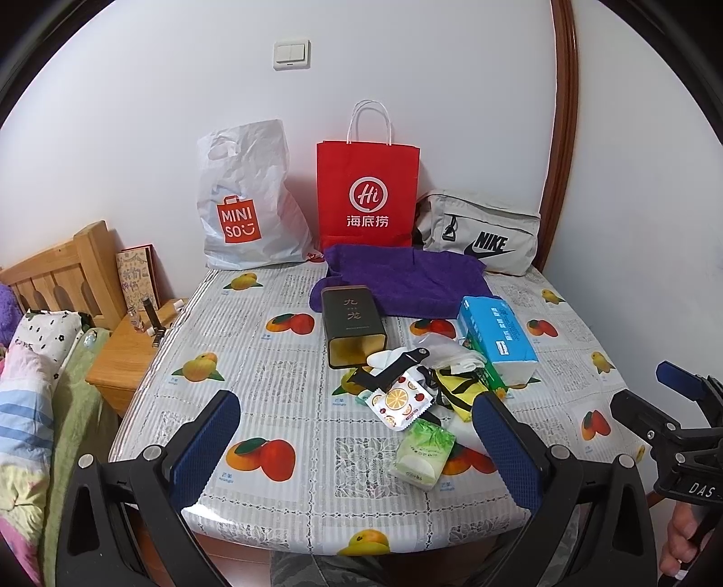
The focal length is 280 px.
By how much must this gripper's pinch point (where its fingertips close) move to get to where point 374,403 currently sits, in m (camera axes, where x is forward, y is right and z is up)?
(0.202, 0.022, -0.077)

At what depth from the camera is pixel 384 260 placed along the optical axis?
2.051ft

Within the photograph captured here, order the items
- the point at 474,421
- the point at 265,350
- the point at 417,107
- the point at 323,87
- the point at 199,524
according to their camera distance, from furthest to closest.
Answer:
the point at 417,107 > the point at 323,87 > the point at 265,350 > the point at 199,524 > the point at 474,421

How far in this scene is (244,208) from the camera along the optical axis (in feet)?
1.595

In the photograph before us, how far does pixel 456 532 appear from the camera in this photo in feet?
0.703

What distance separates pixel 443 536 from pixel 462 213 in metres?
0.641

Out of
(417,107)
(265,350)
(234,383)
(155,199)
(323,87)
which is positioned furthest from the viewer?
(155,199)

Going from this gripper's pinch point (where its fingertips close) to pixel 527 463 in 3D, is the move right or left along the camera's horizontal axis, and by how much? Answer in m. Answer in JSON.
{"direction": "right", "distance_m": 0.052}

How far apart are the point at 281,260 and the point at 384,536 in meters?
0.550

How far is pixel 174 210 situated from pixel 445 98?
2.675ft

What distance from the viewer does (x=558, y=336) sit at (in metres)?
0.463

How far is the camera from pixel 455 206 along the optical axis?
60.8cm

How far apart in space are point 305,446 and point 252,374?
14.0 cm

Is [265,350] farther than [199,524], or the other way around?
[265,350]

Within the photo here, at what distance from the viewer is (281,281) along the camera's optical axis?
22.35 inches

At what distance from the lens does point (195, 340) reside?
417 mm

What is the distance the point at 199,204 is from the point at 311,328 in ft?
1.257

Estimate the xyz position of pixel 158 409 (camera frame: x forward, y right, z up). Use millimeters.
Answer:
(303, -280, -136)

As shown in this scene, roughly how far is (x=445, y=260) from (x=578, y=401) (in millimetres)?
425

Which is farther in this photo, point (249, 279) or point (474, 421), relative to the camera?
point (249, 279)

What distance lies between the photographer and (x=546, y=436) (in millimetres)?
294

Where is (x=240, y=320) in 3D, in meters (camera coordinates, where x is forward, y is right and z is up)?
(0.466, -0.207, -0.012)

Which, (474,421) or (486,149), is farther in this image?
(486,149)

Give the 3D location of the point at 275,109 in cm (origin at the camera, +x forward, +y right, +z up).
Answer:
(53.0, -20.1, 50.4)

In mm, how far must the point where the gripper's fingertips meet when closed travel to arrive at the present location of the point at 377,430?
217

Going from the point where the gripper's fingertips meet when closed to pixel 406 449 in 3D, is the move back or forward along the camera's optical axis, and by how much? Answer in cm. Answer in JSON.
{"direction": "forward", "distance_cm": 14.3}

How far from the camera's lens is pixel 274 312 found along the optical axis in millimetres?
490
